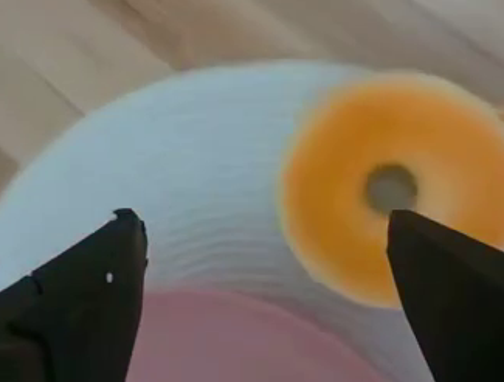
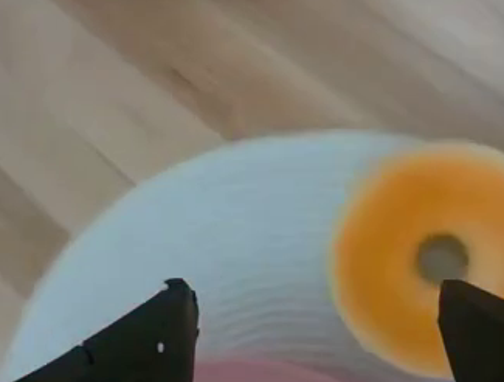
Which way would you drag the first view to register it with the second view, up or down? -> down
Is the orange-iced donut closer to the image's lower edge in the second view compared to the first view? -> yes
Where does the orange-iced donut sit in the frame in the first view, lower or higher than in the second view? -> higher
